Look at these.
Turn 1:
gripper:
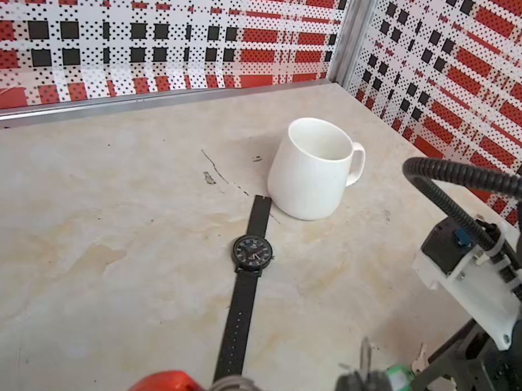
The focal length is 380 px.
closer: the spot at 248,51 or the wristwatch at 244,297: the wristwatch at 244,297
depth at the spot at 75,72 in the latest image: 0.568 m
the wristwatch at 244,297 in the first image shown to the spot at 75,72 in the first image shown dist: 0.376 m
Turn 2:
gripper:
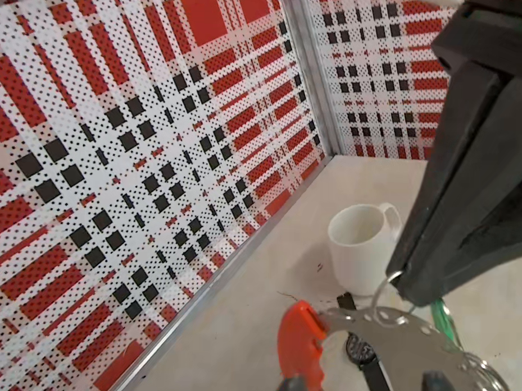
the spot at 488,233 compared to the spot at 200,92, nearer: the spot at 488,233
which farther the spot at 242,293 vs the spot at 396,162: the spot at 396,162
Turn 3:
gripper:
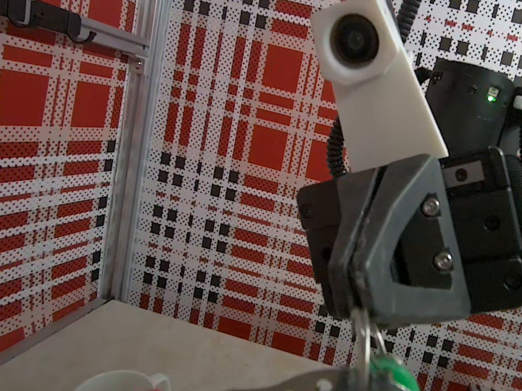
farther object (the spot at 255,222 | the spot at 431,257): the spot at 255,222
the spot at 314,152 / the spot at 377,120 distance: 0.544 m
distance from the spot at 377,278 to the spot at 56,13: 0.601 m
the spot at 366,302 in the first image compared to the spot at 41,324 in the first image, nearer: the spot at 41,324 in the first image
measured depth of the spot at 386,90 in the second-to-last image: 0.736 m
